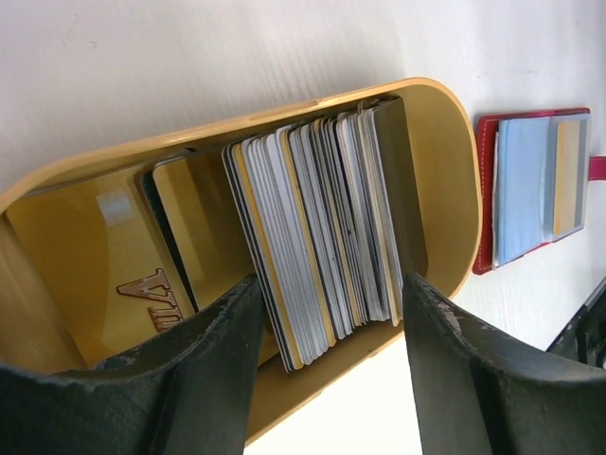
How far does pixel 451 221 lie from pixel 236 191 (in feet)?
0.375

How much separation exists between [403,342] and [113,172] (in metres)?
0.180

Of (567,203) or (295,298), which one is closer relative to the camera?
(295,298)

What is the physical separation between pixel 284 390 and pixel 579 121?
0.296 meters

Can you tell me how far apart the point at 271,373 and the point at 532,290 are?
9.91 inches

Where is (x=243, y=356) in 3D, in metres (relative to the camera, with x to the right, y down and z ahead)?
(-0.015, 0.034, 0.109)

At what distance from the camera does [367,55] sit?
194 millimetres

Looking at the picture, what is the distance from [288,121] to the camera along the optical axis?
14.2 centimetres

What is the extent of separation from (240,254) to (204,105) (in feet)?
0.188

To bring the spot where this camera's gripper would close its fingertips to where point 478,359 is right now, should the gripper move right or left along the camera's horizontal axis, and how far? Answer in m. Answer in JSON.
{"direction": "right", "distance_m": 0.020}

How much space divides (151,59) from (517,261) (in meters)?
0.274

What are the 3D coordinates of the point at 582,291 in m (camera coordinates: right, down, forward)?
(0.271, 0.062, 0.371)

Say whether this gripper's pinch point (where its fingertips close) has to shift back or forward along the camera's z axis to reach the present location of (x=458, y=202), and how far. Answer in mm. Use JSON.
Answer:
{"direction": "forward", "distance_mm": 44}

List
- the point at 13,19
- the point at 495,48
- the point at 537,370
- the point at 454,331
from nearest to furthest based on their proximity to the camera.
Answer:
the point at 537,370
the point at 454,331
the point at 13,19
the point at 495,48

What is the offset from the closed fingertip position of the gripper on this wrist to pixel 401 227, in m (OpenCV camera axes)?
(0.028, -0.019, 0.010)

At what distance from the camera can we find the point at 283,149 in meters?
0.137

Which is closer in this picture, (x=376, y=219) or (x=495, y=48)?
(x=376, y=219)

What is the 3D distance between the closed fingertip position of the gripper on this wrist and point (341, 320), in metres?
0.021

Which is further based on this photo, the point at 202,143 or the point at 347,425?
the point at 347,425

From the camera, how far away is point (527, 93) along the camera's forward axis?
272 mm

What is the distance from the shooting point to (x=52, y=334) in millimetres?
132

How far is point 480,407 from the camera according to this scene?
0.063 m

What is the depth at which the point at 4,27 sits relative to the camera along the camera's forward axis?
4.89 inches

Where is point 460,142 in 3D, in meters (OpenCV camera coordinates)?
(0.072, -0.039, 0.181)

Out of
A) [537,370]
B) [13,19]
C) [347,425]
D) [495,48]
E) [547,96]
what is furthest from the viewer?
[547,96]

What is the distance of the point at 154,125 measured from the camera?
0.149 meters

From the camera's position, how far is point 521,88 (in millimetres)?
266
